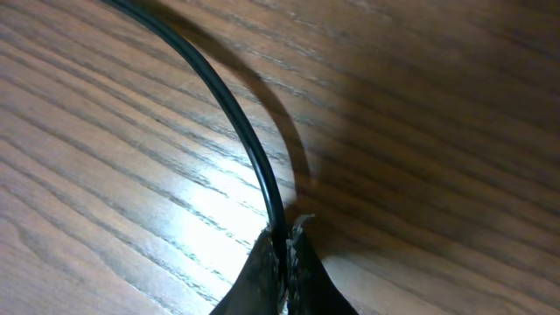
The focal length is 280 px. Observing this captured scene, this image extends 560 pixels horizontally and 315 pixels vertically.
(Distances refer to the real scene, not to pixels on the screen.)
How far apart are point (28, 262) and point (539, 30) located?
0.685 ft

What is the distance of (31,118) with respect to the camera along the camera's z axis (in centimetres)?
11.1

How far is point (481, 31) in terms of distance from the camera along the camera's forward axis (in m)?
0.07

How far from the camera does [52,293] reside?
133mm

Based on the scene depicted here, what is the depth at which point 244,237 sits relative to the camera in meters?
0.10

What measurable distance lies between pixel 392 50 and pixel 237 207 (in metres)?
0.07

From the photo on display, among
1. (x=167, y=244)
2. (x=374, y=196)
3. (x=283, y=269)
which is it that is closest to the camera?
(x=283, y=269)

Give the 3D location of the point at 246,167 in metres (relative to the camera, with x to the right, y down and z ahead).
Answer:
(-0.010, 0.004, 0.096)

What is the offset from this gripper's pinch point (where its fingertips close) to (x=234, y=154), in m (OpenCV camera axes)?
(-0.014, -0.035, 0.001)

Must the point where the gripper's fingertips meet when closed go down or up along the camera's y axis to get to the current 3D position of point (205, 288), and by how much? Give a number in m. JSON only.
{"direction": "down", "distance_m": 0.018}

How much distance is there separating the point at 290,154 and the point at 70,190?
0.09 m

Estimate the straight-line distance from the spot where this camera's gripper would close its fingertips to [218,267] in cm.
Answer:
2.7

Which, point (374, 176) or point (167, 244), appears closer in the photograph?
point (374, 176)

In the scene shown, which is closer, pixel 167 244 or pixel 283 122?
pixel 283 122

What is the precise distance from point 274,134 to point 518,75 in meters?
0.07

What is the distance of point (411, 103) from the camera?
0.08 metres

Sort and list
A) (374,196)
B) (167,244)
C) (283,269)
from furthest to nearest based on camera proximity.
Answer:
1. (167,244)
2. (374,196)
3. (283,269)

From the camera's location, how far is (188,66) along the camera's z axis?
0.302ft

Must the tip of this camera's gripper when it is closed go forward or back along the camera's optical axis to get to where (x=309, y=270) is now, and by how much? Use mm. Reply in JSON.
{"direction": "back", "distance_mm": 28}

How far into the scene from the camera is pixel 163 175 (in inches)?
4.09

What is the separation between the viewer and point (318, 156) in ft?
0.29

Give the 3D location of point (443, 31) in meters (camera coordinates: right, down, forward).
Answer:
(0.044, -0.033, 0.075)

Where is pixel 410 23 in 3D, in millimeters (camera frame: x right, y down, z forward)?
(36, -36, 76)

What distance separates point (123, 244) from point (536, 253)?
0.14 metres

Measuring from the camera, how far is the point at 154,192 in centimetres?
10.7

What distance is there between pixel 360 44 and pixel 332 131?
0.085ft

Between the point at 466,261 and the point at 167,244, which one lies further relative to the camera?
the point at 167,244
